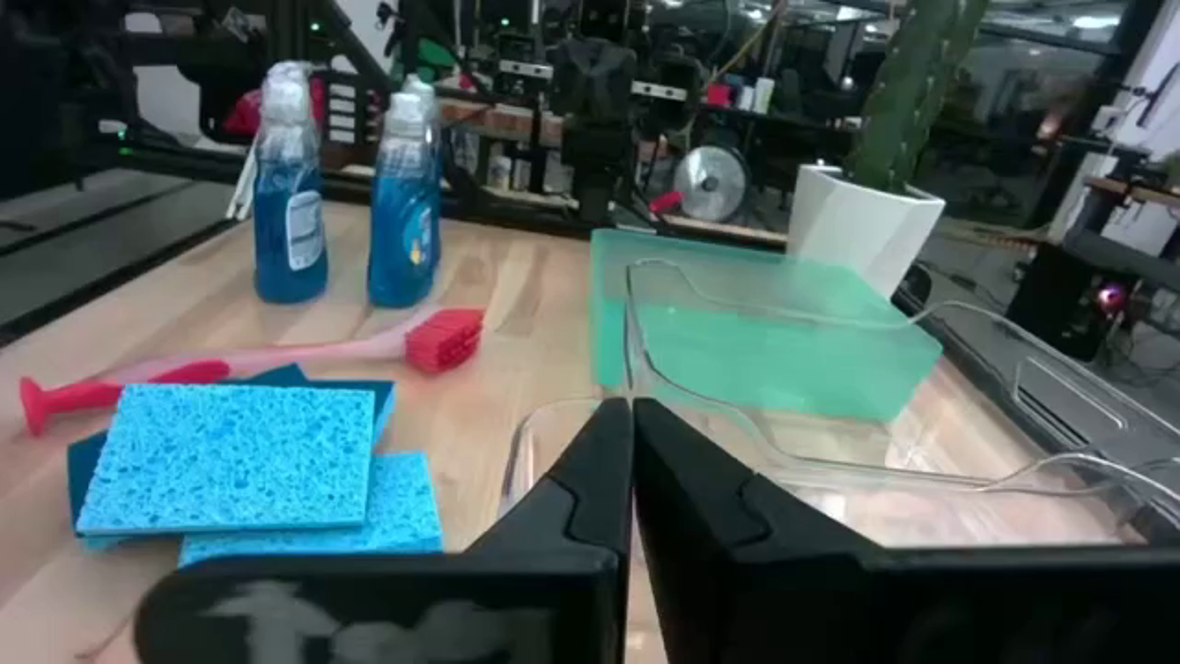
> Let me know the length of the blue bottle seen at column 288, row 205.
Around 0.176m
